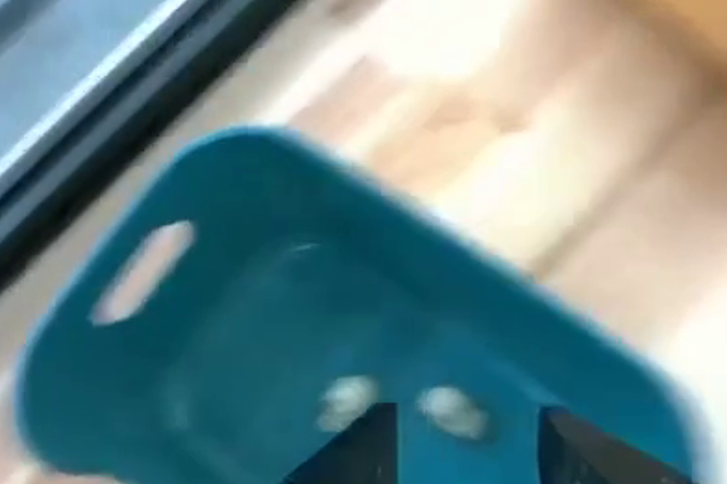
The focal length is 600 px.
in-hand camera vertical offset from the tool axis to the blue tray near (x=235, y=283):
Up 0.001 metres.
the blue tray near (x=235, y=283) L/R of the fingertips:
Left.
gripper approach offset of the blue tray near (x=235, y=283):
0.095 metres.
